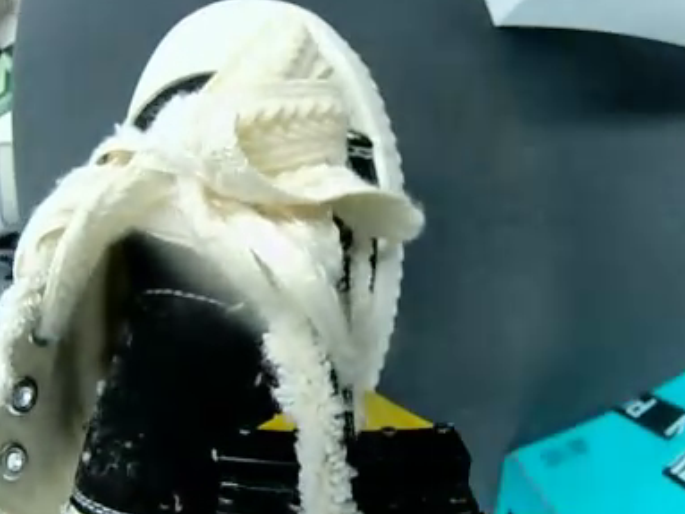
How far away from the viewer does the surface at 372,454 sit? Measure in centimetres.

7.8 centimetres

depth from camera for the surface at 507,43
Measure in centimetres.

22.9 centimetres

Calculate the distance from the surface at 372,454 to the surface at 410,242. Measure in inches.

7.1 inches

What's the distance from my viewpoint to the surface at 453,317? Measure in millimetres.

254 millimetres

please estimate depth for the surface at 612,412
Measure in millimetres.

275 millimetres

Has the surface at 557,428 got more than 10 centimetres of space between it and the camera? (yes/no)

yes

